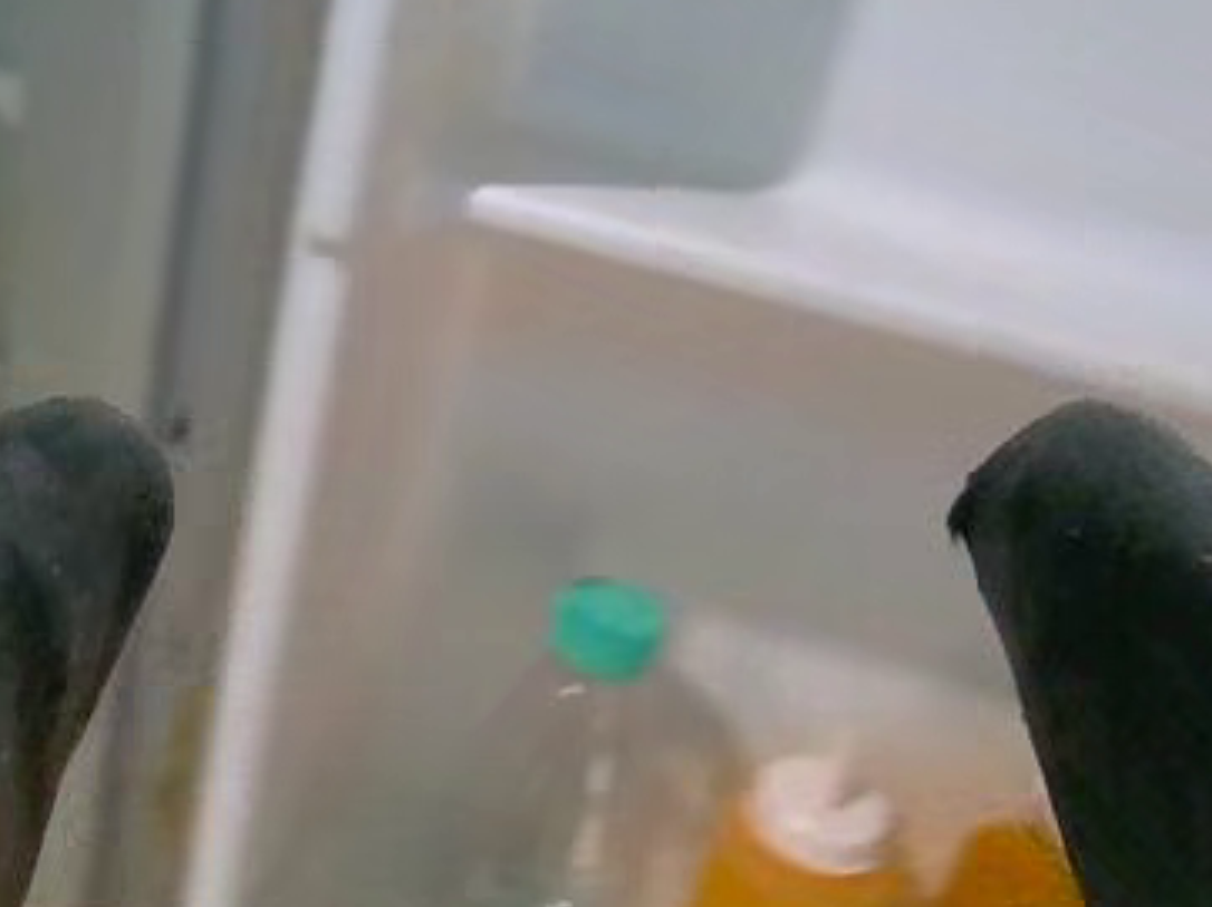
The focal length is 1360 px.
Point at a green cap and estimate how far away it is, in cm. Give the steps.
Position in the image: (611, 620)
Opposite edges: (555, 623), (664, 637)
Size in the image = sqrt((664 - 555)^2 + (637 - 623)^2) = 110 px
Actual size ≈ 2.8 cm
Depth = focal length * actual size / size in the image = 1360 * 2.8 / 110 = 34.6 cm
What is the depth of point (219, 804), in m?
0.326
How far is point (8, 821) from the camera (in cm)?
7.6
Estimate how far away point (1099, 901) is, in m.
0.083
